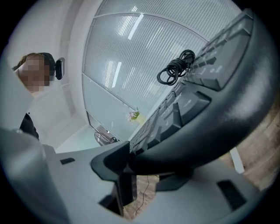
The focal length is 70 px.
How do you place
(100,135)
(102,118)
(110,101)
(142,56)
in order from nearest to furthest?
(142,56) → (110,101) → (100,135) → (102,118)

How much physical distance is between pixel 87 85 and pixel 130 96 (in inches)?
40.44

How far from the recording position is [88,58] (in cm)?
81.0

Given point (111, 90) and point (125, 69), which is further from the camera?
point (111, 90)

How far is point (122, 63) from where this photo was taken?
0.661 meters

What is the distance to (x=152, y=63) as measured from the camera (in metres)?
0.556

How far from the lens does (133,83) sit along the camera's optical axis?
2.428ft

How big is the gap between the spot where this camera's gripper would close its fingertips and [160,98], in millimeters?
572

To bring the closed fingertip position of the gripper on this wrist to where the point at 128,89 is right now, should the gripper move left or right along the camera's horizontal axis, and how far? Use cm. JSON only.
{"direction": "left", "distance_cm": 15.4}

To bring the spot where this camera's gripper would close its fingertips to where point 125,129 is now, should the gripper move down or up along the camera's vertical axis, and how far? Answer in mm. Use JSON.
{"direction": "down", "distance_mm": 336}

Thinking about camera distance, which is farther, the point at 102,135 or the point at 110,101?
the point at 102,135

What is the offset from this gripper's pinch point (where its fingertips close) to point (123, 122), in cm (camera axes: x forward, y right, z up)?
(102.8, -30.4, -16.0)

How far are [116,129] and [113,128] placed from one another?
116 millimetres

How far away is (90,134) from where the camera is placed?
1987 mm

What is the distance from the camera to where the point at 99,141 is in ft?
3.923

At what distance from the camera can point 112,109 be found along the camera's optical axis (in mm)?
1093

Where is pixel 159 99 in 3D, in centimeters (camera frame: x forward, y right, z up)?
(63.5, 17.4, 10.5)

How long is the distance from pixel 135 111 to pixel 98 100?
94.0 cm

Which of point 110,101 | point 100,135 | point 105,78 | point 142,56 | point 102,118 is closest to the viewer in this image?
point 142,56

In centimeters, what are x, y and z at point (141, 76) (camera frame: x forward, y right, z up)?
(66.2, 0.2, 35.6)

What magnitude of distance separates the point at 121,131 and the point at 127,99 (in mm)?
791

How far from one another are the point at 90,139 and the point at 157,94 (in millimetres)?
2593

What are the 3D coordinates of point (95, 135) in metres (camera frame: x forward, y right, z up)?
(1.140, -0.933, -0.502)

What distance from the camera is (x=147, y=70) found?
61.1 centimetres

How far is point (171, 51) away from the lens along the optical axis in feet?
1.430

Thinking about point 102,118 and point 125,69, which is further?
point 102,118

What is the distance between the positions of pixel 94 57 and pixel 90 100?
910mm
